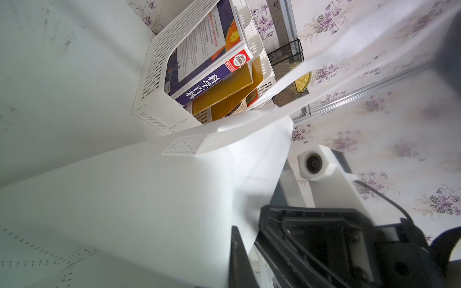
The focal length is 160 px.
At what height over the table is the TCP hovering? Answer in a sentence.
The tips are 22 centimeters up.

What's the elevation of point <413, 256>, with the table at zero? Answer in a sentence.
Its height is 31 centimeters.

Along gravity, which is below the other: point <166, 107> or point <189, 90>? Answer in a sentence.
It's point <166, 107>.

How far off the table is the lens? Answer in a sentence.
The camera is at 27 centimeters.

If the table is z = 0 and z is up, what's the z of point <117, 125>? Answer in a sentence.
It's 0 centimeters up.

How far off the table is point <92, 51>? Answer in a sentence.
Its height is 0 centimeters.

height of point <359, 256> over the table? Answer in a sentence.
It's 28 centimeters up.

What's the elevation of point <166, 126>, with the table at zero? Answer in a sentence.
Its height is 2 centimeters.

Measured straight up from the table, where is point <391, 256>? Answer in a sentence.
Its height is 30 centimeters.

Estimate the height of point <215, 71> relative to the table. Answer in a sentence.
It's 18 centimeters up.

